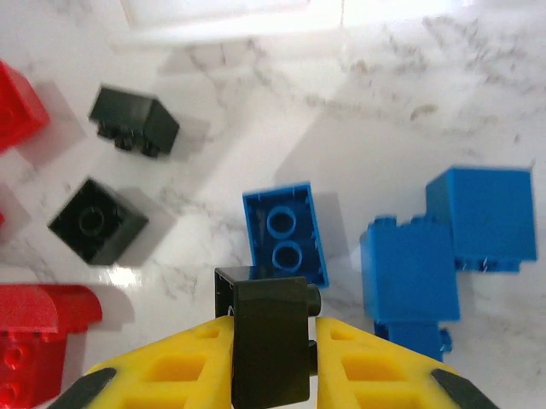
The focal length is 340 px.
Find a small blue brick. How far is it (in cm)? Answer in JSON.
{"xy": [408, 267], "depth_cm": 13.2}
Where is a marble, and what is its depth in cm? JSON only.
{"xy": [363, 112], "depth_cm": 18.2}
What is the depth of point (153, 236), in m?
0.179
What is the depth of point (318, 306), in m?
0.092
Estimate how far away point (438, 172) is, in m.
0.171
